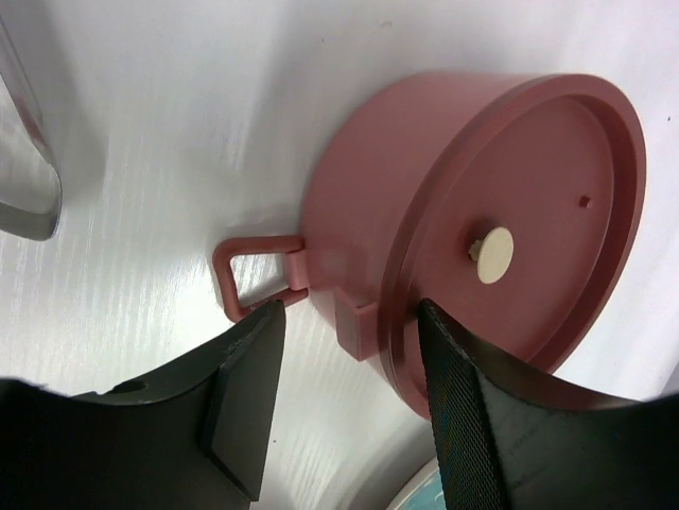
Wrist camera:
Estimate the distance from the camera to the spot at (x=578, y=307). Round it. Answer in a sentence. The range from the camera to the spot at (x=578, y=307) is 8 inches.
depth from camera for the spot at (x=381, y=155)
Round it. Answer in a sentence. The camera is separated from the spot at (x=381, y=155) by 6 inches.
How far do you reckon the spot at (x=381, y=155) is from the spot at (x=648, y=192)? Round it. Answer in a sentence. The spot at (x=648, y=192) lies at a distance from the spot at (x=381, y=155) of about 12 inches.
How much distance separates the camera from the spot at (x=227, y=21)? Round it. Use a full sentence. The distance from the camera to the spot at (x=227, y=21) comes out to 5 inches.
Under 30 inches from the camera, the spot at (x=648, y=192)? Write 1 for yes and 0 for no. 1
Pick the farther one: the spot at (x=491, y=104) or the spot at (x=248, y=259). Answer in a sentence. Between the spot at (x=491, y=104) and the spot at (x=248, y=259), the one lying at greater depth is the spot at (x=248, y=259).
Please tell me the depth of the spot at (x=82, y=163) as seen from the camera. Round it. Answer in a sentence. In this image, the depth of the spot at (x=82, y=163) is roughly 5 inches.
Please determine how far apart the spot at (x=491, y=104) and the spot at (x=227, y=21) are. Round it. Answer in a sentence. The real-world distance between the spot at (x=491, y=104) and the spot at (x=227, y=21) is approximately 4 inches.
